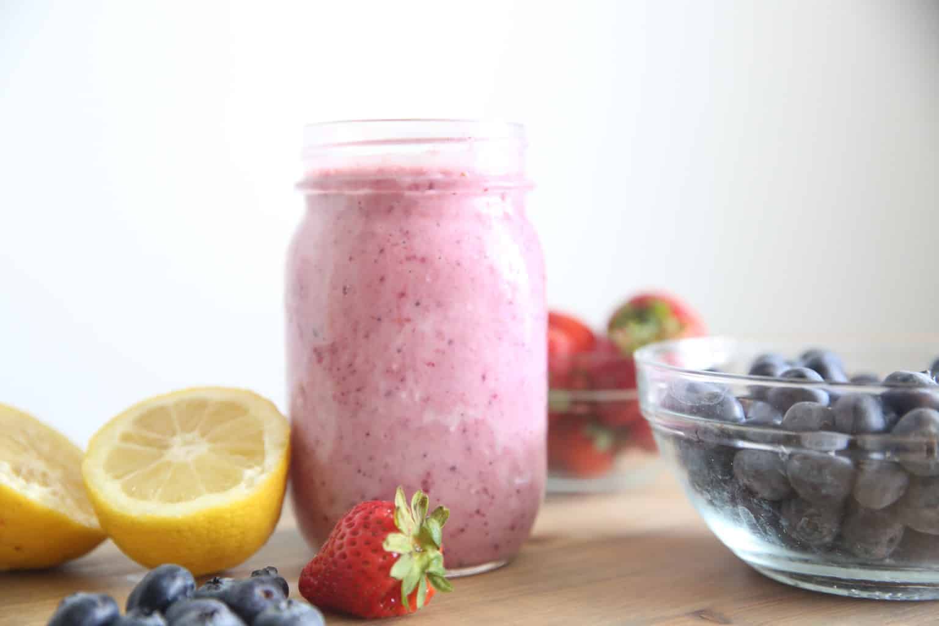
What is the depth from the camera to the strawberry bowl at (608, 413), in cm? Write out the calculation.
Edges: (599, 351), (599, 492)
Physical span across the line of sight ≈ 5.0 cm
Span in pixels = 492 - 351 = 141 px
Focal length ≈ 1690 px
Depth = focal length · physical span / span in pixels = 1690 · 5.0 / 141 = 59.9 cm
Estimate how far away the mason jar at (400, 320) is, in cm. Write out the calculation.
Edges: (451, 119), (448, 574)
Physical span across the line of sight ≈ 13.0 cm
Span in pixels = √((451 - 448)² + (574 - 119)²) = 455 px
Depth = focal length · physical span / span in pixels = 1690 · 13.0 / 455 = 48.3 cm
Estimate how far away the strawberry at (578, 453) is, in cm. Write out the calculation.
Edges: (548, 448), (616, 448)
Physical span across the line of sight ≈ 2.4 cm
Span in pixels = 616 - 548 = 68 px
Depth = focal length · physical span / span in pixels = 1690 · 2.4 / 68 = 59.6 cm
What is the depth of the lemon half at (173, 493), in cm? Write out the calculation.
Edges: (82, 472), (288, 472)
Physical span across the line of sight ≈ 5.8 cm
Span in pixels = 288 - 82 = 206 px
Depth = focal length · physical span / span in pixels = 1690 · 5.8 / 206 = 47.6 cm
